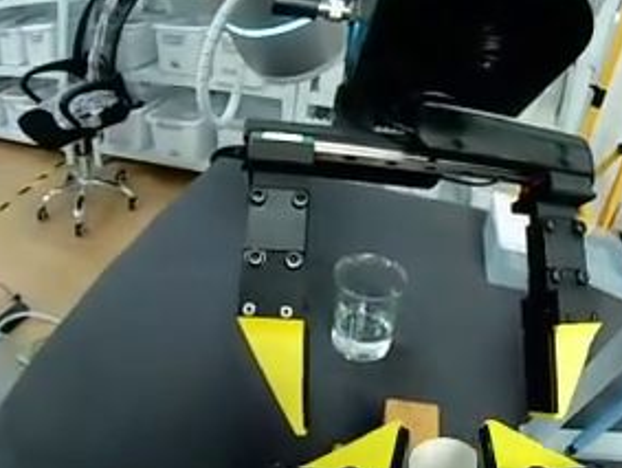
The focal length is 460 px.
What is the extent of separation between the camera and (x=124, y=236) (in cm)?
190.2

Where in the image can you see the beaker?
(368, 304)

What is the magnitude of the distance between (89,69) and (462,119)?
2142 mm

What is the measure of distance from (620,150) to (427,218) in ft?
4.947

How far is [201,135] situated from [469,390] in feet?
6.347

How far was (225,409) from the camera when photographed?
374mm

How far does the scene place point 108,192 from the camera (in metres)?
2.190

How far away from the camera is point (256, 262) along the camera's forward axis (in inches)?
5.64

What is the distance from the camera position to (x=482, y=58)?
0.417 ft

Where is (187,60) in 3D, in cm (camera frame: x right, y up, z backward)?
(-58.9, 76.0, -193.8)

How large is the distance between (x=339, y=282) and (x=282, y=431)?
0.447 ft

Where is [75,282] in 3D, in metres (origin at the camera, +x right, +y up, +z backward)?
(-0.935, -0.166, -1.639)

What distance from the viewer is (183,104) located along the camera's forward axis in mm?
2240

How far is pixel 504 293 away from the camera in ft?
1.700

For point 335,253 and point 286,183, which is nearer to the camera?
point 286,183

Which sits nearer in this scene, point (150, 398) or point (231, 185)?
point (150, 398)

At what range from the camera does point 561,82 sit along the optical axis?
1.898 m

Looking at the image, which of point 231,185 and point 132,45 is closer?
point 231,185
